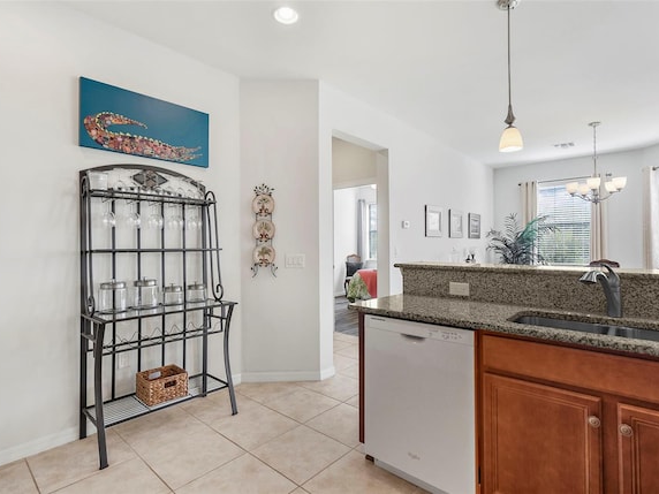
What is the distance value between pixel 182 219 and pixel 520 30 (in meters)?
2.80

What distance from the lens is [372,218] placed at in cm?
917

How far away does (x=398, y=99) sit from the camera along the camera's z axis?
3.72m

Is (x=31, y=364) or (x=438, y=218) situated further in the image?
(x=438, y=218)

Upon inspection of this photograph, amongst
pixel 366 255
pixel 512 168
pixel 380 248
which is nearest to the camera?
pixel 380 248

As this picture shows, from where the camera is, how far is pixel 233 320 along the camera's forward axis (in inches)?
120

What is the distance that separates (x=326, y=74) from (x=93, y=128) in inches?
72.8

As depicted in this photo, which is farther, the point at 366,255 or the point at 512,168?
the point at 366,255

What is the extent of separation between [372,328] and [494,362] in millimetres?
602

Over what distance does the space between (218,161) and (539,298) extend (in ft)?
8.30

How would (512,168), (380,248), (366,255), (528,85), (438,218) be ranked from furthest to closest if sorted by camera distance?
(366,255) > (512,168) > (438,218) > (380,248) > (528,85)

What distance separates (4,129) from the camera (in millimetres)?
2009

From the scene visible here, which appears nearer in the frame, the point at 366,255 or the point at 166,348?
the point at 166,348

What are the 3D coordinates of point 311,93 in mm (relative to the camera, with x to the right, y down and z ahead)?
(-158, -1373, 3188)

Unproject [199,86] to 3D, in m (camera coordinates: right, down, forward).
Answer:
(-1.05, -1.30, 2.90)

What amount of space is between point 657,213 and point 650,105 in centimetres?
241

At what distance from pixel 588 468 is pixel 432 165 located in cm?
439

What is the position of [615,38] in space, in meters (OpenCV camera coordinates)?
(2.10, -1.53, 2.58)

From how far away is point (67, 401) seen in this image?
2214 mm

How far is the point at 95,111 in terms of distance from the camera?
7.61 feet

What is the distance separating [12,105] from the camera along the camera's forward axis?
204 centimetres

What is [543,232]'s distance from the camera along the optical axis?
262 inches

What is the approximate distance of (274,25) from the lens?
2.44 metres
